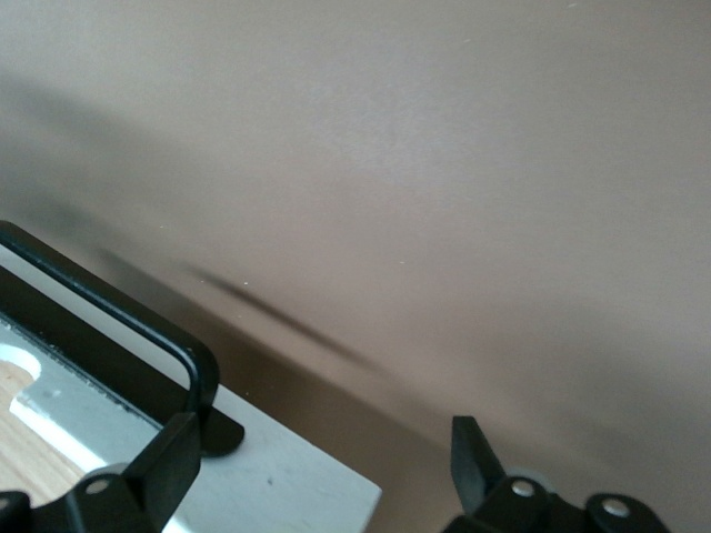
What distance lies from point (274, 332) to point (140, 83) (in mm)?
237

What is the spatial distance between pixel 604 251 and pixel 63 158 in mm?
450

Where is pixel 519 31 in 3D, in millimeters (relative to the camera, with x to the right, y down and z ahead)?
(99, -146, 263)

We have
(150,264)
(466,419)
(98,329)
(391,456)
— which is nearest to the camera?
(466,419)

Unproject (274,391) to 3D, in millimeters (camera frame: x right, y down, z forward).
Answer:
(-66, 97, 340)

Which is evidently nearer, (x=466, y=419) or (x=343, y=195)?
(x=466, y=419)

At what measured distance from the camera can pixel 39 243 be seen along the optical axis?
0.703 feet

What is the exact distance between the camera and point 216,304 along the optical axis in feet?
1.150

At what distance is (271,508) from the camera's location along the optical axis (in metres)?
0.177

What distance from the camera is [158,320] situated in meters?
0.191

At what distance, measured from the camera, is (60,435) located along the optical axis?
0.182 metres

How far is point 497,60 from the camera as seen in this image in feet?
0.878

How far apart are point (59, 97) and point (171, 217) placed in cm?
16.5

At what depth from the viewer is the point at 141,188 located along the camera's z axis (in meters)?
0.366

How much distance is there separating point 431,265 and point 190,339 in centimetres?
16.4

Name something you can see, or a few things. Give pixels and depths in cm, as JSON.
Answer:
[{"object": "handle", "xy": [111, 311], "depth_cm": 19.2}]

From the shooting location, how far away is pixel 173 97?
0.348 m

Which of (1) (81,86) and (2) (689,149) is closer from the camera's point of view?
(2) (689,149)
